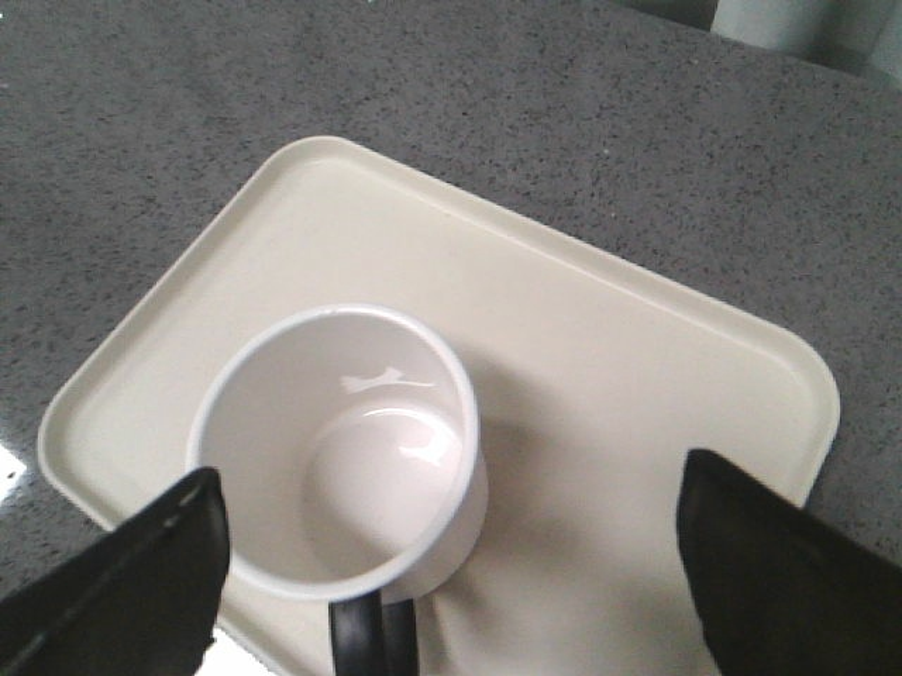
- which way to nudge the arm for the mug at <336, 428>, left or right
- Left, I think.
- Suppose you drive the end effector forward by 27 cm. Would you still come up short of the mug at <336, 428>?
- Nope
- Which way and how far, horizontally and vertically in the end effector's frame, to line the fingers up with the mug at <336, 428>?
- Shift 5.5 cm to the left and 8.5 cm down.
